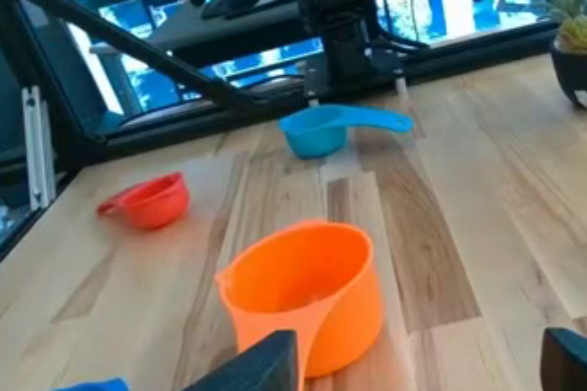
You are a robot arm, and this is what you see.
**Compute the distance along the gripper's forward axis from the finger tips to the orange-red measuring cup at (299, 287).
A: 43.6cm
B: 5.6cm
C: 21.9cm
D: 11.1cm**
C

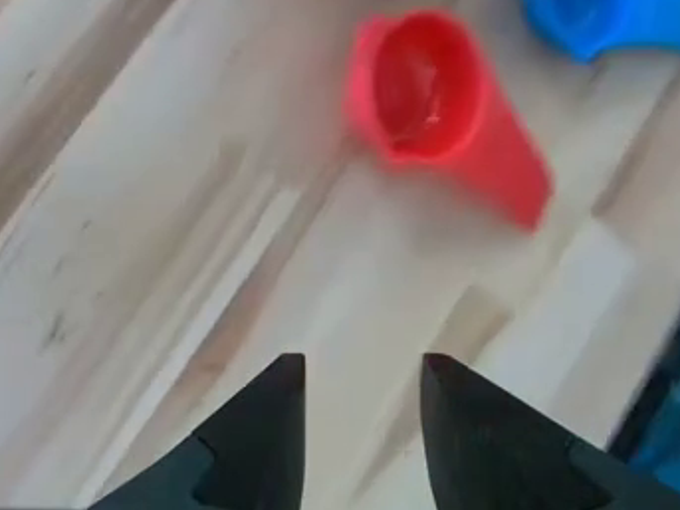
**Compute the distance along the gripper's forward axis from the finger tips to the blue cup at (607, 2).
A: 23.6cm
B: 15.3cm**
A

